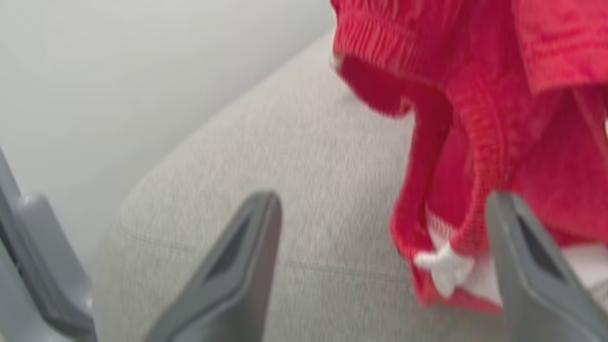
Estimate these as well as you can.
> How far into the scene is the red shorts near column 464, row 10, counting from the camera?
7.8 inches
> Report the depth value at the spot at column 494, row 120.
7.6 inches
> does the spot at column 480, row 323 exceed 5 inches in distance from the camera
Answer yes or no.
yes
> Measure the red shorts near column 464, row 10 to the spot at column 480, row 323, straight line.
6.7 inches
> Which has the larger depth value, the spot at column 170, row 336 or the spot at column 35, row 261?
the spot at column 35, row 261
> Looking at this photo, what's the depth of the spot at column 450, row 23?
7.7 inches
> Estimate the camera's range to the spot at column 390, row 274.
12.2 inches
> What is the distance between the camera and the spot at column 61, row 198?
29.2 inches
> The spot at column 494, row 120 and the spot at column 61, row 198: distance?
26.1 inches
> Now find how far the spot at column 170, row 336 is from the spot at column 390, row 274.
9.7 inches
